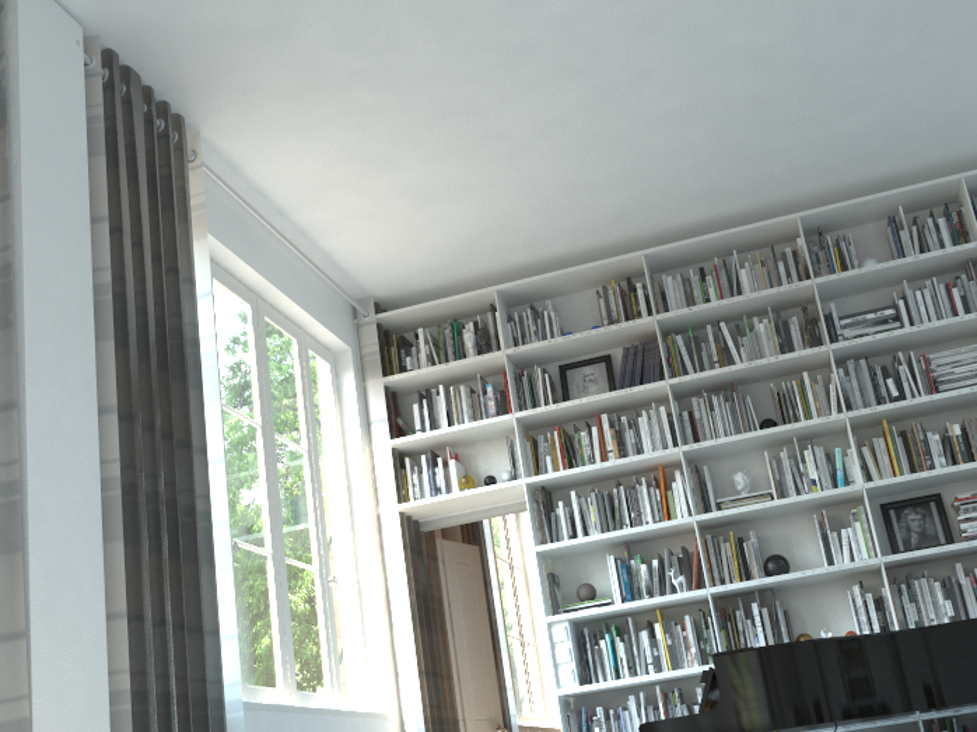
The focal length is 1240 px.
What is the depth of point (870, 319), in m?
6.503
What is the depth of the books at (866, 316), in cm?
652.7
